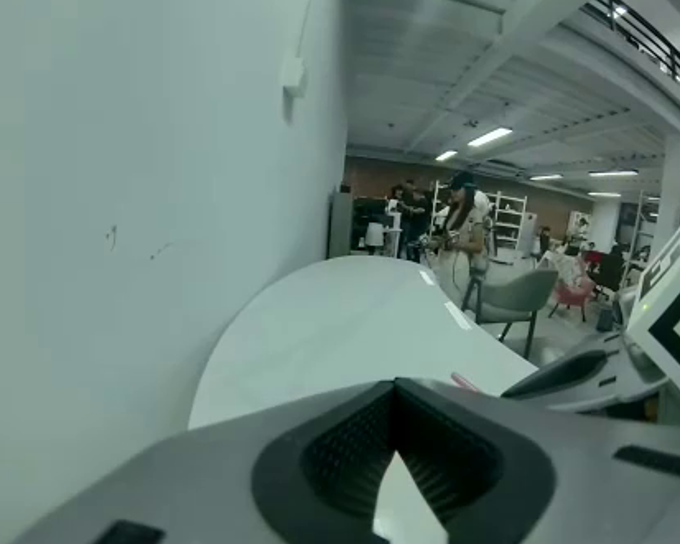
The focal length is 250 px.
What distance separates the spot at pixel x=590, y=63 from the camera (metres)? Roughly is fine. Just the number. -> 0.94
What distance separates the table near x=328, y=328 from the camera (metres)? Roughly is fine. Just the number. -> 0.50
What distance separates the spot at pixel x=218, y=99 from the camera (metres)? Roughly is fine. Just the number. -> 0.35
